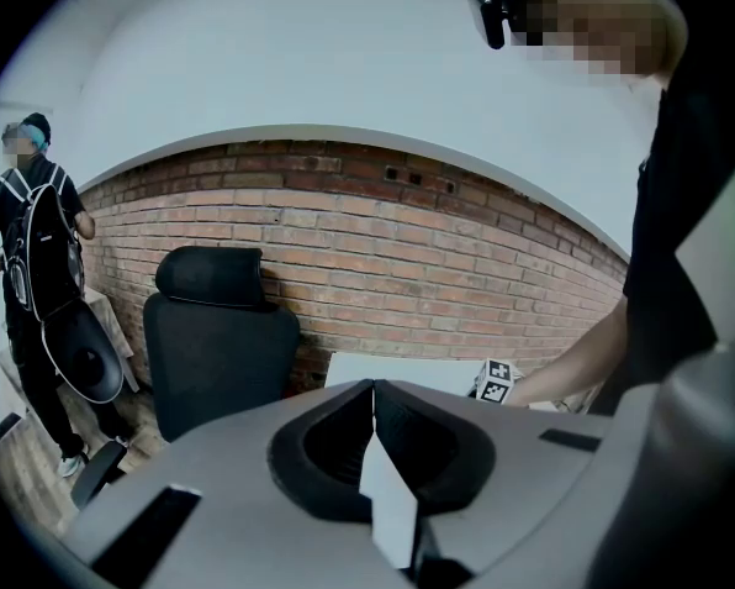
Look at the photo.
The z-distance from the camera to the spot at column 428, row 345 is 694 millimeters.
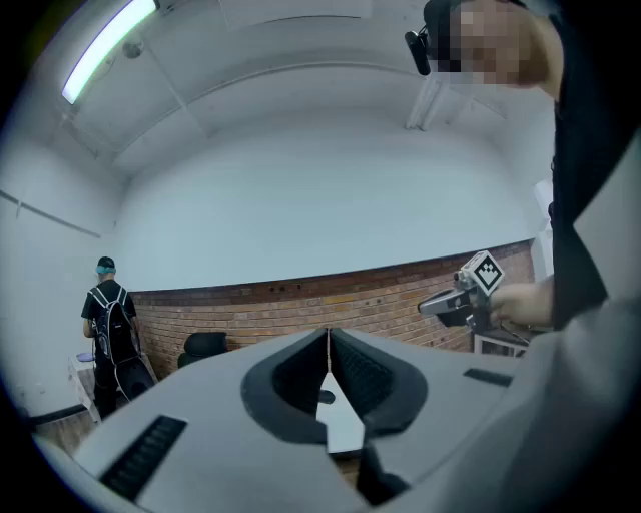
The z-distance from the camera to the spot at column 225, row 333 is 866 millimeters.
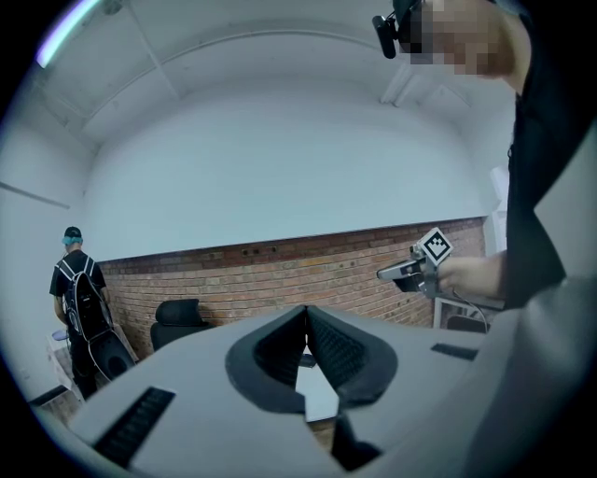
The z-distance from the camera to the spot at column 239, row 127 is 847 millimeters.
